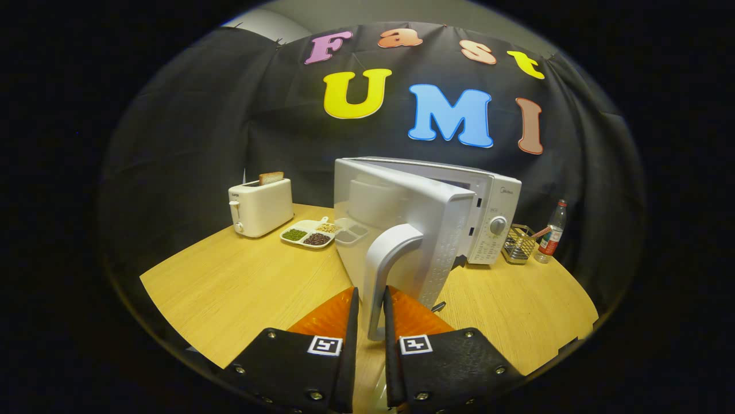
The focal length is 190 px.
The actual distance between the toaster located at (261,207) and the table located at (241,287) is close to 11 inches.
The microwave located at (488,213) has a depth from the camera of 13 inches.
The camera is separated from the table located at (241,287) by 11 inches.
